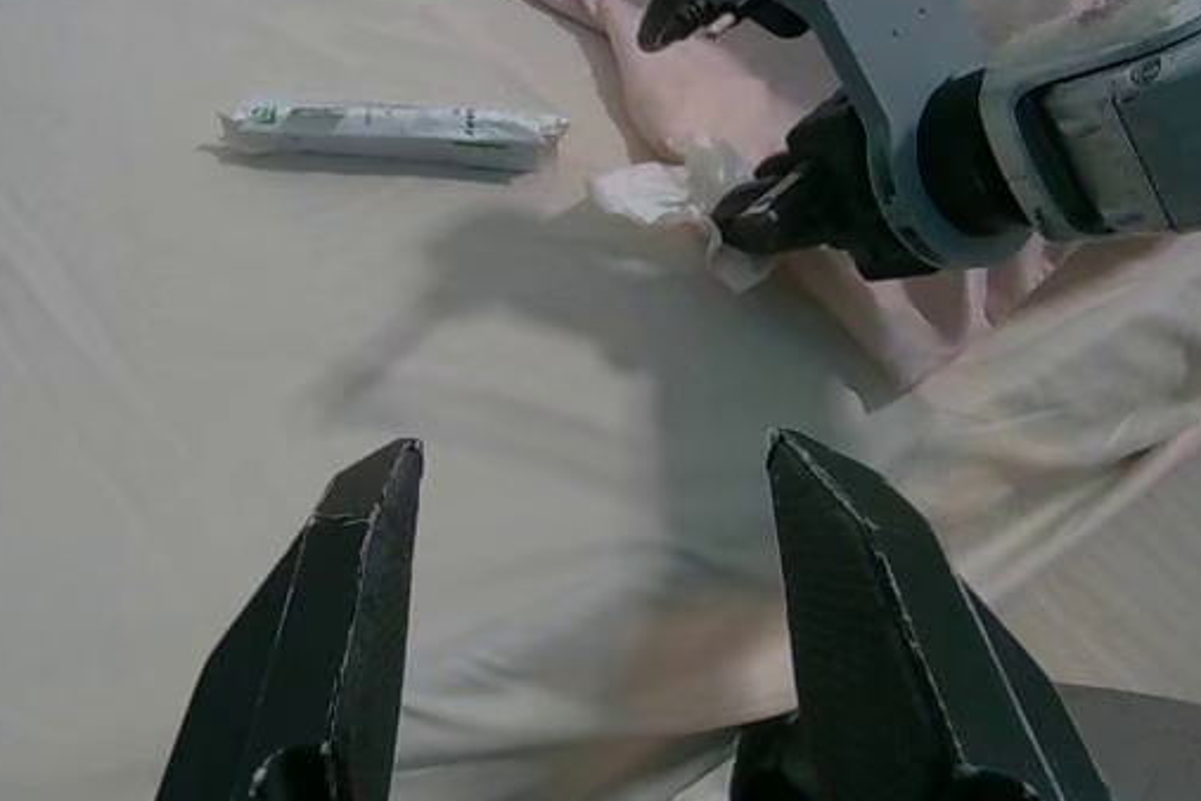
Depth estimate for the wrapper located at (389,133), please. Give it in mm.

about 407 mm

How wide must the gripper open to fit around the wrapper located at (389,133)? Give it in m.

about 0.024 m

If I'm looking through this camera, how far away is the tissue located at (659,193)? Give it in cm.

about 38.5 cm

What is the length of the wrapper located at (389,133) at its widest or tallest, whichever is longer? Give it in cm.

about 14.1 cm

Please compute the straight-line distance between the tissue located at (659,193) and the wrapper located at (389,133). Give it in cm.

about 11.4 cm

